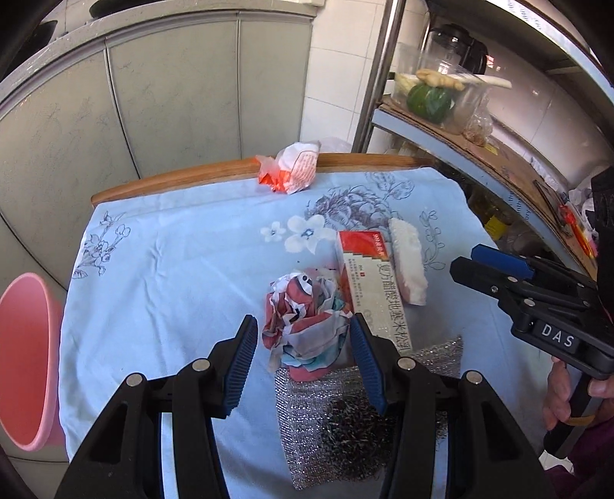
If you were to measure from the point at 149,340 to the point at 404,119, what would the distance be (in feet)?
1.776

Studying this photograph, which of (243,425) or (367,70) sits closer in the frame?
(243,425)

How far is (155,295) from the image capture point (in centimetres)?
17.1

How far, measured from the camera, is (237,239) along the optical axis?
212mm

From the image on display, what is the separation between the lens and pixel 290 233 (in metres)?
0.224

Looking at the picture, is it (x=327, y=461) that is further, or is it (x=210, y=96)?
(x=210, y=96)

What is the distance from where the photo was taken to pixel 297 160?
22.4 centimetres

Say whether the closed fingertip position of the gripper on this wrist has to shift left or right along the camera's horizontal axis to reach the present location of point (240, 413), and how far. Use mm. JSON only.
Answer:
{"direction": "left", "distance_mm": 43}

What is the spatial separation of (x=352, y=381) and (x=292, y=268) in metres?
0.107

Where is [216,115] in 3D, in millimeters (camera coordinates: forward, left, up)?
(621, 287, 470)

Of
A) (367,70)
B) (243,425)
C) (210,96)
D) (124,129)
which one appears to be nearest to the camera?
(243,425)

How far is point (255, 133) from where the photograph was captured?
2.701 ft

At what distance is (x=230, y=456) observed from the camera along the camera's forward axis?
4.42 inches

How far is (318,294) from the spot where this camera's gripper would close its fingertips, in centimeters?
1.8

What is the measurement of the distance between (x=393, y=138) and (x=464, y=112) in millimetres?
360

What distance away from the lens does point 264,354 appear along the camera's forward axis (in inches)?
6.28

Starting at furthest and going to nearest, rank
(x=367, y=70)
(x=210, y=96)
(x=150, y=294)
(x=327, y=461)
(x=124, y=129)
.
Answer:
(x=367, y=70) → (x=210, y=96) → (x=124, y=129) → (x=150, y=294) → (x=327, y=461)

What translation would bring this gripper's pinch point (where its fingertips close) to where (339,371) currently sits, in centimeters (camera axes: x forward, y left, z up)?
(0.6, -2.2, -3.5)

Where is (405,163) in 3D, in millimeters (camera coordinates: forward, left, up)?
(322, -155, 151)

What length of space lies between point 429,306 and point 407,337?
0.062 m

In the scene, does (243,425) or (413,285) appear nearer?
(243,425)

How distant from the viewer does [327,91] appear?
820mm

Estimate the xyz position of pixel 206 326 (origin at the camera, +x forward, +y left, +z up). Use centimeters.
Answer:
(16.5, 7.5, -5.0)

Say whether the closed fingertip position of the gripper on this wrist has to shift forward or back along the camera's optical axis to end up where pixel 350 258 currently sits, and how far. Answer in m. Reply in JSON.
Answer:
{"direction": "forward", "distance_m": 0.057}

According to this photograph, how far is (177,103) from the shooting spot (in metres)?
0.479

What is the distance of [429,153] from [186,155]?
68.0cm

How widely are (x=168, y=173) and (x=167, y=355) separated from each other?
218mm
